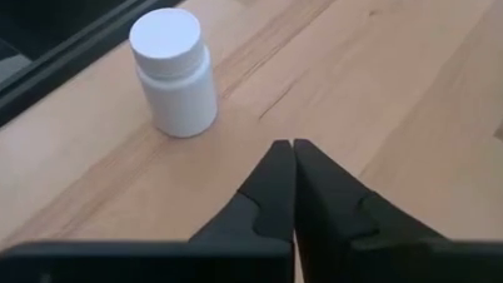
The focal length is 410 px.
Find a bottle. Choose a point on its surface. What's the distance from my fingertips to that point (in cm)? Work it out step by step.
Where the fingertips would meet: pixel (287, 171), depth ≈ 10.9 cm
Bottle: pixel (170, 50), depth ≈ 18.9 cm
Forward = object depth − fingertip depth = 18.9 − 10.9 = 8.0 cm
Right of the fingertips ≈ -4.7 cm
Down from the fingertips ≈ -4.2 cm
Total distance = √(forward² + right² + down²) = √(8.0² + (-4.7)² + (-4.2)²) = 10.2 cm
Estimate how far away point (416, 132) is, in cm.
24.1
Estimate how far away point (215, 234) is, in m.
0.06
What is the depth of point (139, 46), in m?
0.19
